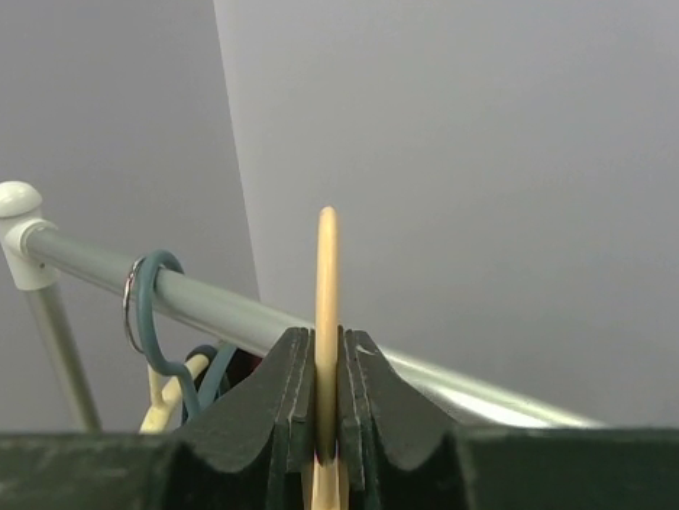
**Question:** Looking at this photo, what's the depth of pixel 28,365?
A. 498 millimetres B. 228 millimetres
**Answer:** A

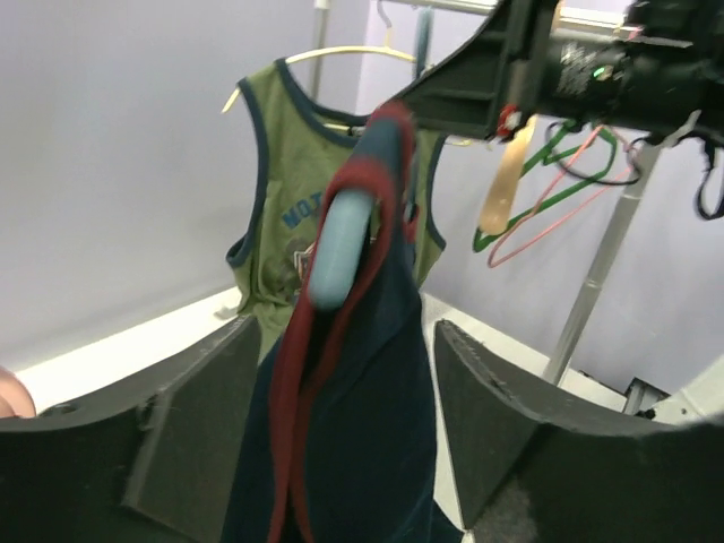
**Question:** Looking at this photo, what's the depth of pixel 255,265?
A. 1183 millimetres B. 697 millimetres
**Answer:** B

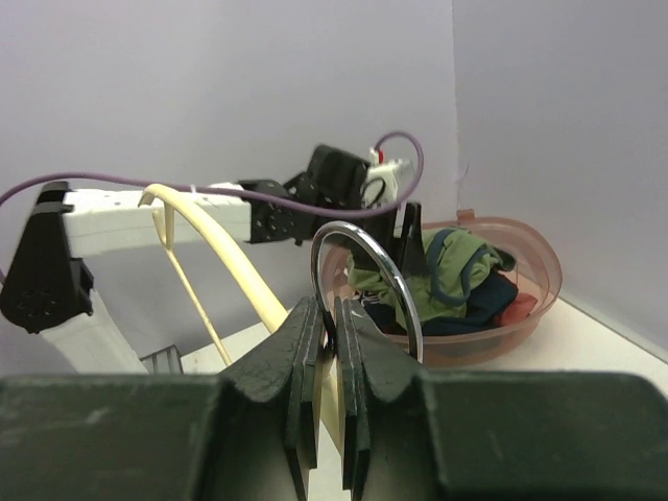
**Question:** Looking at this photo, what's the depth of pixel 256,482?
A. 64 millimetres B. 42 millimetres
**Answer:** B

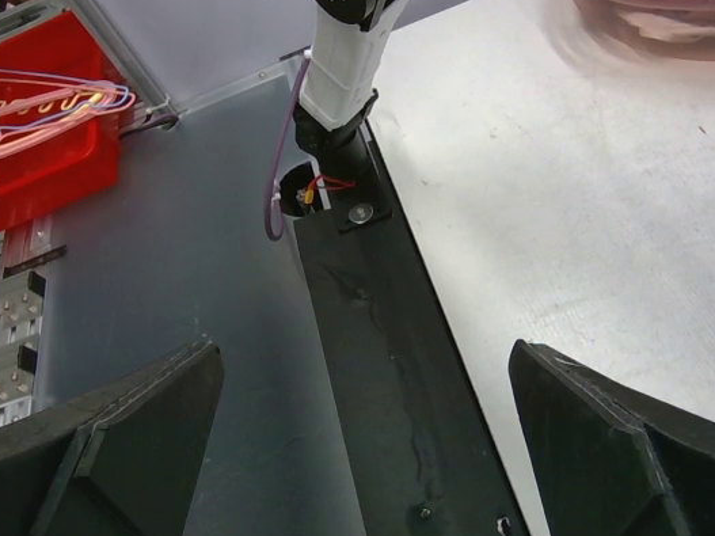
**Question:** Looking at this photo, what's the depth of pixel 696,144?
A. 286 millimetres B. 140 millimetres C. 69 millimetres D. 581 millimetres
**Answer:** D

